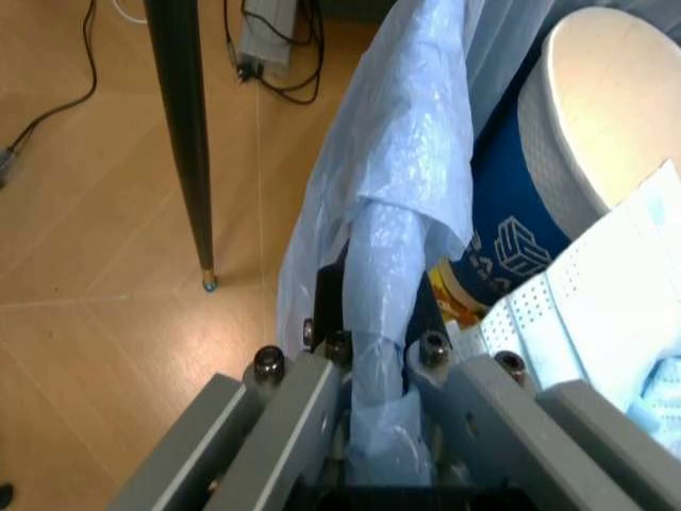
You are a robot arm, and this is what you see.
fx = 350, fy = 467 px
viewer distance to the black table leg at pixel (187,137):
15.8 inches
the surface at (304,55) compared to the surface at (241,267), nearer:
the surface at (241,267)
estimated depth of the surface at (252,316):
30.5 inches
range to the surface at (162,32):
11.9 inches
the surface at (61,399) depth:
26.4 inches
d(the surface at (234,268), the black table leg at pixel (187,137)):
16.4 inches
